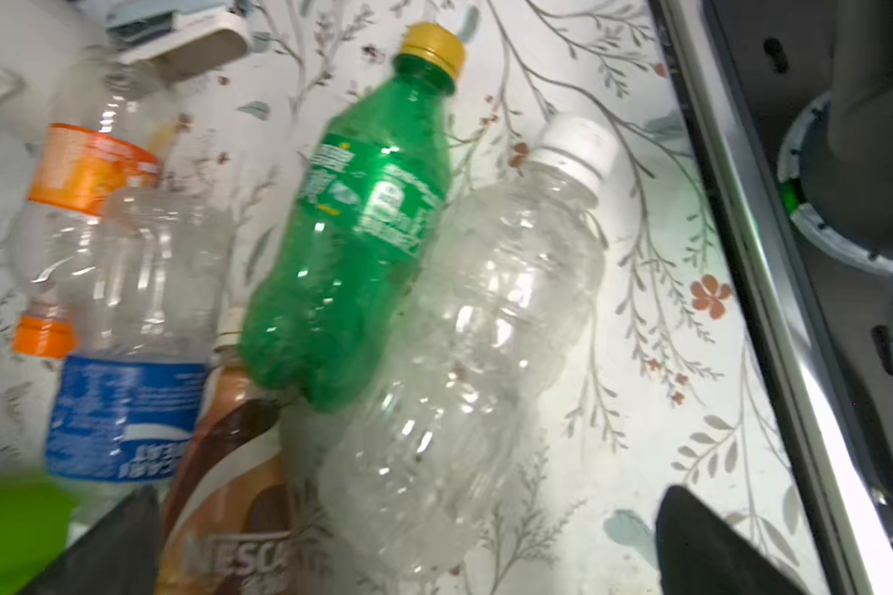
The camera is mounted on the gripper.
Right or left: which way to slide the gripper toward the yellow-cap bottle near 354,239? left
Right or left: which way to slide the gripper toward the orange-label bottle near 83,178? left
Right or left: which way to slide the gripper toward the brown Nescafe bottle near 230,504? left
Right or left: which way to slide the gripper toward the blue-label bottle near 137,403? left
Tell me the along-axis distance from the gripper's tips to the brown Nescafe bottle near 230,504. A rough figure will do. approx. 7 centimetres
What's the approach-axis offset to the blue-label bottle near 137,403 from the fingertips? A rough figure will do. approx. 10 centimetres
What is the distance between the camera and the yellow-cap bottle near 354,239? A rough figure will do. approx. 20 centimetres
